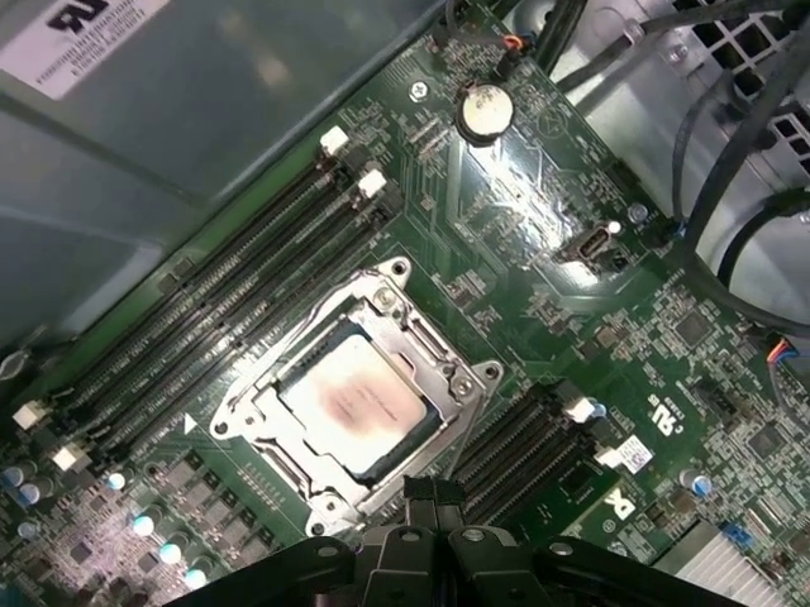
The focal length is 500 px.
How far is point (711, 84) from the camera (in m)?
0.219
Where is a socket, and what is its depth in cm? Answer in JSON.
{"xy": [437, 339], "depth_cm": 19.8}
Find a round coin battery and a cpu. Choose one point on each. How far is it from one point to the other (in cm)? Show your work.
Round coin battery: at (481, 110), depth ≈ 19.5 cm
Cpu: at (352, 405), depth ≈ 19.4 cm
Difference across the image ≈ 12.5 cm
Depth difference = 19.5 - 19.4 = 0.1 cm
Straight-line distance = √(difference across the image² + depth difference²) = √(12.5² + 0.1²) = 12.5 cm
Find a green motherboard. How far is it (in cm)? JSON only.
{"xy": [544, 266], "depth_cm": 20.4}
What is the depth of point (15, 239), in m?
0.123
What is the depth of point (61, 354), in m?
0.195
